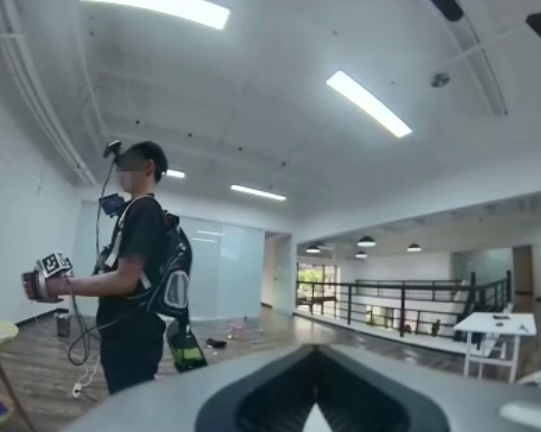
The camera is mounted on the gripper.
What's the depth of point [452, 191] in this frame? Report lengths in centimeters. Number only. 235.2
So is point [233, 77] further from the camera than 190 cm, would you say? Yes.
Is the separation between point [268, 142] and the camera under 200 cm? No.
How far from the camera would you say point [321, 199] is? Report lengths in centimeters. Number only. 504.1
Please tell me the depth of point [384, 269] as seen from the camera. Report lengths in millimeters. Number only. 4431
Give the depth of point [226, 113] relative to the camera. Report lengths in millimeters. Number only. 3388
